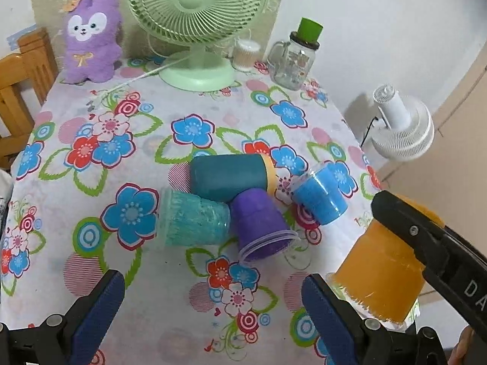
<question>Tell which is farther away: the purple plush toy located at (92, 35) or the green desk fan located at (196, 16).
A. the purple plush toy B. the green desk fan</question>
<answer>A. the purple plush toy</answer>
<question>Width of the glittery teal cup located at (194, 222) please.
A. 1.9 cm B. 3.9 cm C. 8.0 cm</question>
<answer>C. 8.0 cm</answer>
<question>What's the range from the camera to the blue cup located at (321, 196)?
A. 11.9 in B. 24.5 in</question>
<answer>A. 11.9 in</answer>
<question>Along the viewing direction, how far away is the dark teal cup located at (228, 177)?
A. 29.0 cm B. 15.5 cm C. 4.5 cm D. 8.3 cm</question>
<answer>A. 29.0 cm</answer>
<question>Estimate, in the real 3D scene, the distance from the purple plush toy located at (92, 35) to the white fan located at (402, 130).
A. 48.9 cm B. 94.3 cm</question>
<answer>B. 94.3 cm</answer>
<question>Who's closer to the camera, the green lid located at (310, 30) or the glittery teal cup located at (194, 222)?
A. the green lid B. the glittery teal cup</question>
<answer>B. the glittery teal cup</answer>
